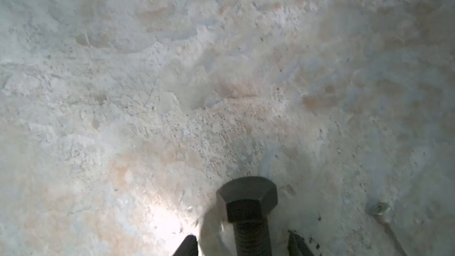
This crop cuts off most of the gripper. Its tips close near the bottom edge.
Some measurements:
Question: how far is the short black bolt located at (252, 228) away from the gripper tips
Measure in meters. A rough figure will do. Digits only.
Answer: 0.02

